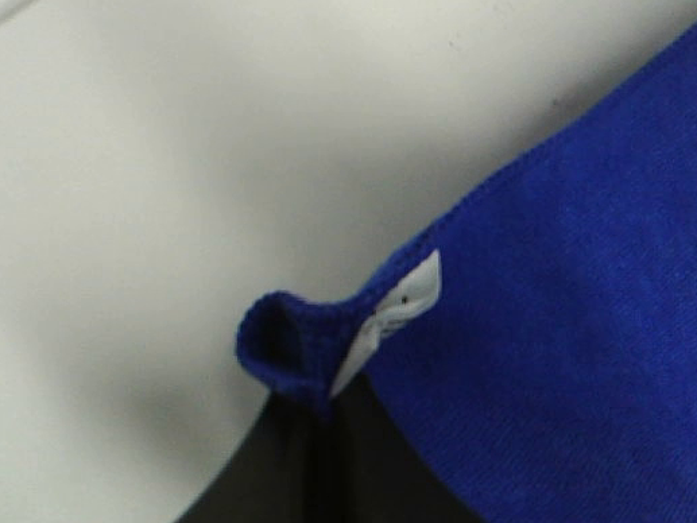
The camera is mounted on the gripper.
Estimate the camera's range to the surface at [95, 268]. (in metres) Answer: 0.204 m
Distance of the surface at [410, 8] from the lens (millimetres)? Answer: 218 mm
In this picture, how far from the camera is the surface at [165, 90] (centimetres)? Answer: 21.2 cm
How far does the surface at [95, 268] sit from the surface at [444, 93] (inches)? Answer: 4.9 in
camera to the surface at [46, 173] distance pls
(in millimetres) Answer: 207 mm
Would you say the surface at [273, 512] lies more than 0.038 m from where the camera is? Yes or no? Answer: yes
